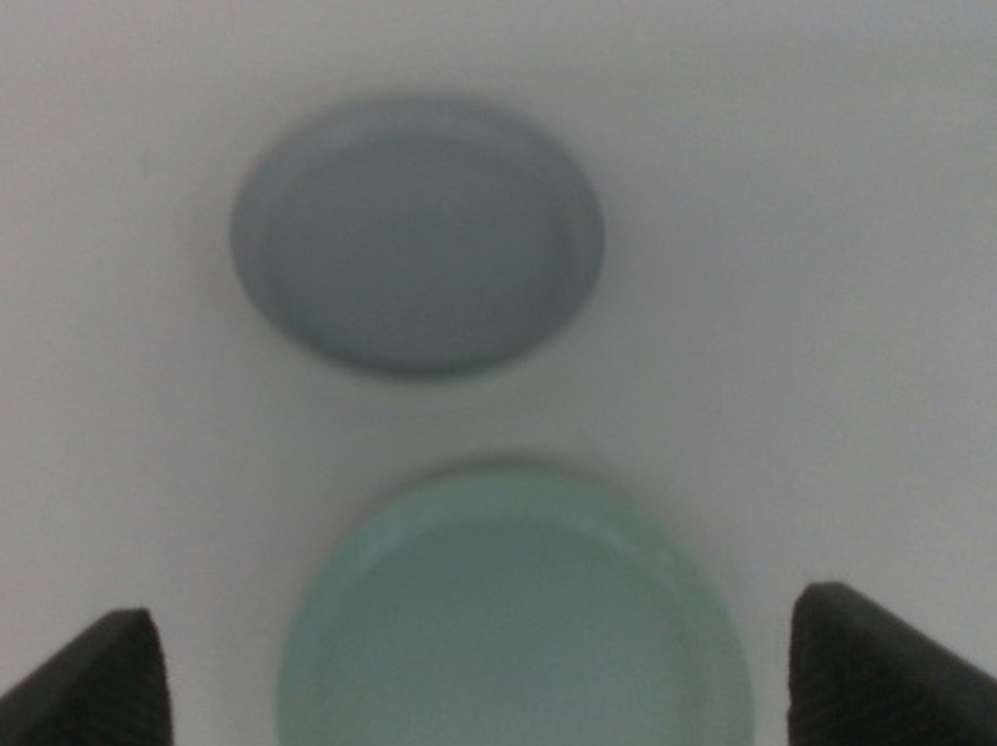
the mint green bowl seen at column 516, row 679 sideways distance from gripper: Right: 0.9 inches.
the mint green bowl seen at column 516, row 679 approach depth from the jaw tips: 10.0 inches.
